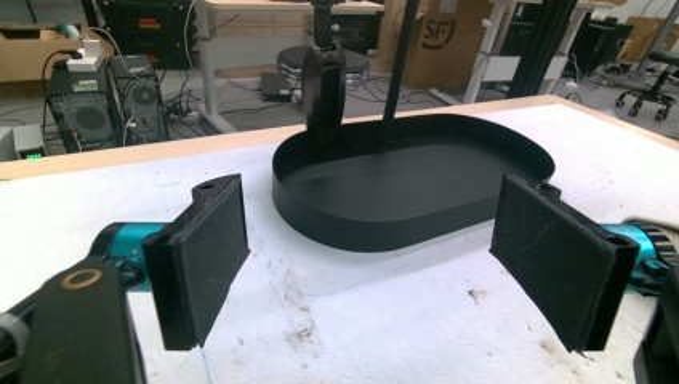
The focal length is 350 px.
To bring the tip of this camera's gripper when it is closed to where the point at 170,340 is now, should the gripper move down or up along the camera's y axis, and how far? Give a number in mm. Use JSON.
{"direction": "down", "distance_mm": 23}

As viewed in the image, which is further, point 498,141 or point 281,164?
point 498,141

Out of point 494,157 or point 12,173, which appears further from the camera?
point 494,157

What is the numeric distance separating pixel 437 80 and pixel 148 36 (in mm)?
2047

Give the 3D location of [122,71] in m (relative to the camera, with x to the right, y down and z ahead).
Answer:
(-0.848, -0.473, 1.345)

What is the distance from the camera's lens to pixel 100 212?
265 millimetres

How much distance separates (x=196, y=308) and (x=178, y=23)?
261.6cm

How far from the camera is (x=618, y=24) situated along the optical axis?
10.873 feet

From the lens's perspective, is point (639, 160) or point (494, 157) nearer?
point (494, 157)

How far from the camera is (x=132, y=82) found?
1333 millimetres

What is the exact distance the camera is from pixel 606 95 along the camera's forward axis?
123.25 inches

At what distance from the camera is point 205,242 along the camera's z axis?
0.08 m

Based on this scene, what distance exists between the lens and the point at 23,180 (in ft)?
0.94

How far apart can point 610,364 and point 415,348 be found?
11.8 centimetres

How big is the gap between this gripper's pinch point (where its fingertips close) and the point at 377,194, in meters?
0.21

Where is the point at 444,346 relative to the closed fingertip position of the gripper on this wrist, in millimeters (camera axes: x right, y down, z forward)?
(52, 83, 89)

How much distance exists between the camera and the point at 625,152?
470mm

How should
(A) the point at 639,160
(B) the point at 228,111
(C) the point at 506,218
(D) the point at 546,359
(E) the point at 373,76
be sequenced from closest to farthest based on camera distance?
(C) the point at 506,218 < (D) the point at 546,359 < (A) the point at 639,160 < (B) the point at 228,111 < (E) the point at 373,76

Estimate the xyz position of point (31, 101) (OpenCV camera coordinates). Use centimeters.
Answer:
(-159.6, -46.9, 178.4)

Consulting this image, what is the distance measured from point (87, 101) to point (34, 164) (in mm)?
1026

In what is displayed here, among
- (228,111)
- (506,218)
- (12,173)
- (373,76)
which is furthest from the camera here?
(373,76)

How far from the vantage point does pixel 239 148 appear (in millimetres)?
371

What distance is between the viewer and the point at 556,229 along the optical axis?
0.08 metres

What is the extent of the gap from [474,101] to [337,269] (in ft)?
8.36

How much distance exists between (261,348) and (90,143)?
1333 mm

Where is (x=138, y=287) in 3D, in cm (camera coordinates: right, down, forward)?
(-4.3, 2.0, 7.3)

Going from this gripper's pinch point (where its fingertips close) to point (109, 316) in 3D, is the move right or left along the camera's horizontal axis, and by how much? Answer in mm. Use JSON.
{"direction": "left", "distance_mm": 44}
